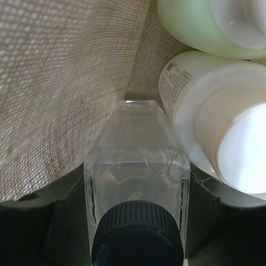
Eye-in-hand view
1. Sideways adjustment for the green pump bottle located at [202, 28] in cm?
right by 3 centimeters
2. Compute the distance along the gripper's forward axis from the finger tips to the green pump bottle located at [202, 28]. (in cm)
about 2 centimeters
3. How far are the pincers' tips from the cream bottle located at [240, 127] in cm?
about 8 centimeters
